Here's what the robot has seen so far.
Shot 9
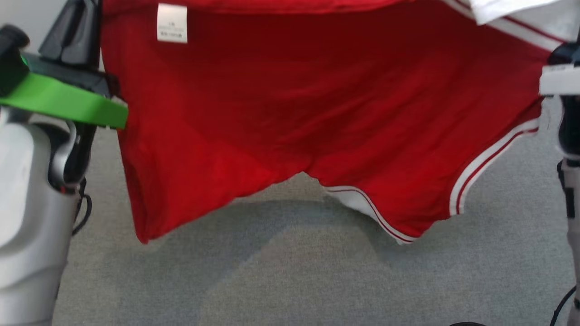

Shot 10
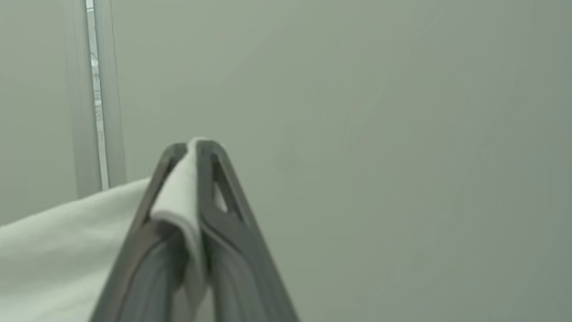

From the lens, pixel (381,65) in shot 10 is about 67.3 centimetres away.
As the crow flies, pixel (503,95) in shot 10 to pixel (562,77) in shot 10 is 7.5 centimetres.
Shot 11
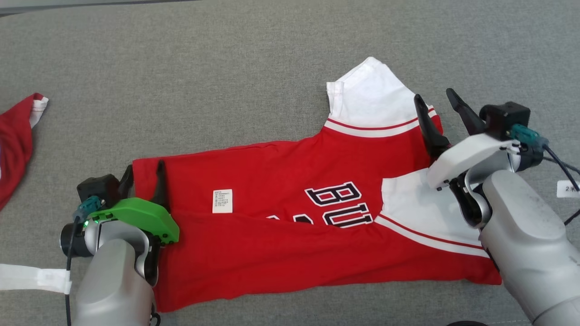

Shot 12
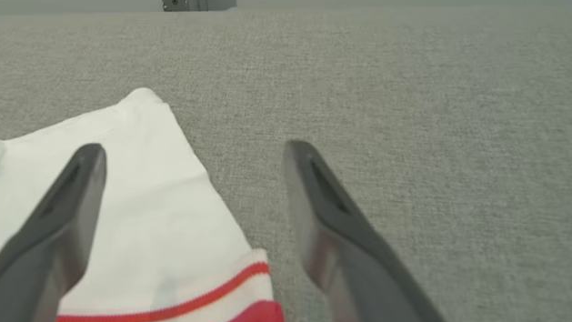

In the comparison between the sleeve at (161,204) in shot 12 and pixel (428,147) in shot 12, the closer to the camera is the sleeve at (161,204) in shot 12.
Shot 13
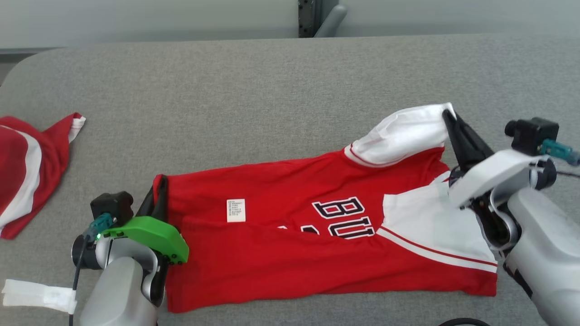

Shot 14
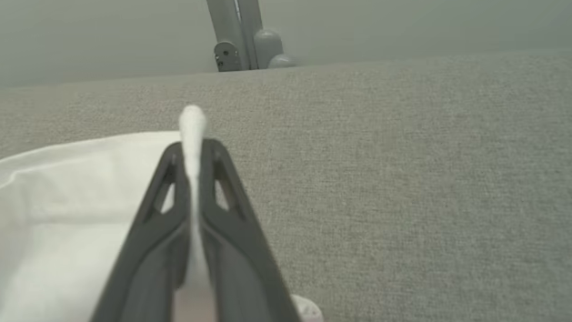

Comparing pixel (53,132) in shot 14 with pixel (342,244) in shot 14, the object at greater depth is pixel (53,132) in shot 14.
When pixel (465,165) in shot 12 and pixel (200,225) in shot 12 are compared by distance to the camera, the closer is pixel (200,225) in shot 12.
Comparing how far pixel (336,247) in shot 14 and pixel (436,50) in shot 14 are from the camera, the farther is pixel (436,50) in shot 14.
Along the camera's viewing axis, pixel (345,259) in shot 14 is 22.3 centimetres out.
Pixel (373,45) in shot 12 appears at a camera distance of 26.3 centimetres.
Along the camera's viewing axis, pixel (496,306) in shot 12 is 15.8 centimetres out.
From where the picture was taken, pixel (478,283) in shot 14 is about 21.2 centimetres away.
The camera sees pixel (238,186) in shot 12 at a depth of 18.2 centimetres.
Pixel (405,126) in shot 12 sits 21.1 centimetres from the camera.
